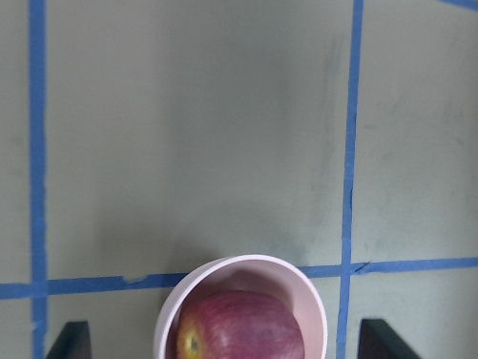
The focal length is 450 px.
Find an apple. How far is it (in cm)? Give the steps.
Position in the image: (239, 336)
Edge pixels: (176, 352), (303, 352)
Size in pixels = 303 - 176 = 127 px
Real size ~ 7.9 cm
Depth = focal length * real size / size in pixels = 450 * 7.9 / 127 = 28.0 cm
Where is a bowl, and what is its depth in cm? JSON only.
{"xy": [256, 273], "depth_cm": 30.6}
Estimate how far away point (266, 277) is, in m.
0.306
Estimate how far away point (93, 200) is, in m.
0.286
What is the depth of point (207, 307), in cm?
27.8
